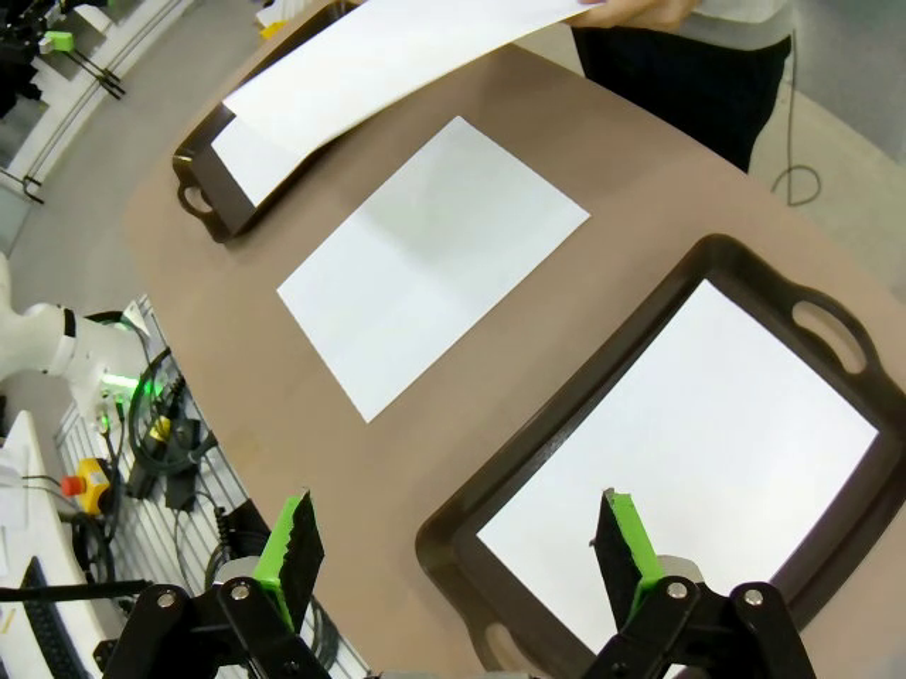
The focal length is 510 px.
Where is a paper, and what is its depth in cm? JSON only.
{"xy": [460, 225], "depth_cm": 51.2}
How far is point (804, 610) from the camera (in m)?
0.30
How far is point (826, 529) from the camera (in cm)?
32.3
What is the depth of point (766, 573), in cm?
33.2
